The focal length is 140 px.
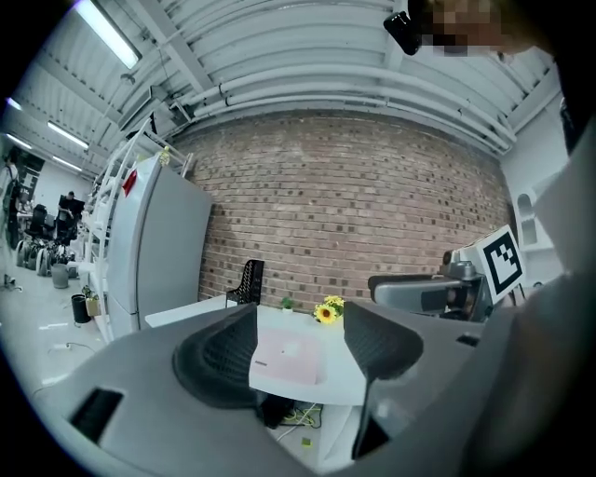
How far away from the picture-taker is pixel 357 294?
82.8 cm

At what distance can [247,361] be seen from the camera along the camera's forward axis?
0.069 metres

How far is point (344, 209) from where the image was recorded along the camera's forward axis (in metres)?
0.921

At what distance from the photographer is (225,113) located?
1.298 metres

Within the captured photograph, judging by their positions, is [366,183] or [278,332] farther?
[366,183]

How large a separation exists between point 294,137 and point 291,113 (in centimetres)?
38.0

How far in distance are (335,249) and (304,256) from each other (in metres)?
0.212

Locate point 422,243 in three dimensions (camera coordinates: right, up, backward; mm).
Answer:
(865, -51, -807)

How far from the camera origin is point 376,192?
0.906 metres

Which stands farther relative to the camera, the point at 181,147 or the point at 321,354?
the point at 181,147

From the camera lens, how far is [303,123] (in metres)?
1.089

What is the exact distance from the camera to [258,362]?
0.324 m

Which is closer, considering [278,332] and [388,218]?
[278,332]

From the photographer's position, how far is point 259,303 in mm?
892

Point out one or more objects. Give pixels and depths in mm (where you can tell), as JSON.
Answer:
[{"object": "black mesh file holder", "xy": [247, 279]}, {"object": "pale pink folder", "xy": [289, 359], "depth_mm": 360}]

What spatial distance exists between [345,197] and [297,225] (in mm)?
388

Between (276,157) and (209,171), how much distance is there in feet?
2.255

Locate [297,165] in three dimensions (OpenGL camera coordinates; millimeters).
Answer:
(-17, 552, -1021)
